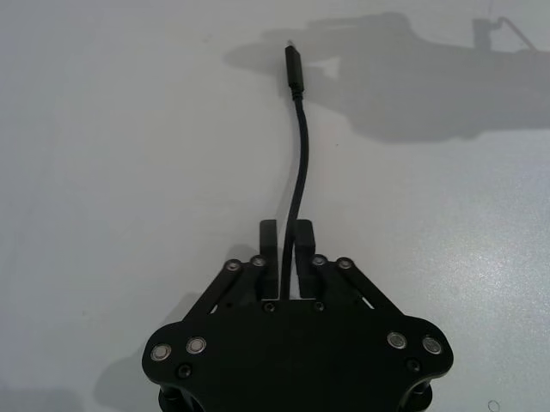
I want to know how far pixel (491, 242) is from pixel (133, 342). In cm, please.

I get 20.6 centimeters.

How much distance lies between pixel (35, 94) and pixel (301, 366), point to point, in cm?

approx 26.6 centimeters

So how far away from us is pixel (301, 366) in this picture, in cm?

Around 10.0 centimeters.

Which is nearer to us in this shot, pixel (491, 242) or pixel (273, 271)?

That's pixel (273, 271).

How far is pixel (133, 342) from where the picture was taken, in cm?

It's 17.9 centimeters away.

Where along the depth axis is pixel (35, 94), counting from the camera, in cm?

That's 24.4 centimeters.

How far off is pixel (270, 335) from whoever took this picture, in cm?

Close to 11.0 centimeters.

Please tell me the depth of pixel (396, 142) as seen from the camera. In cm, please.

It's about 21.9 centimeters away.

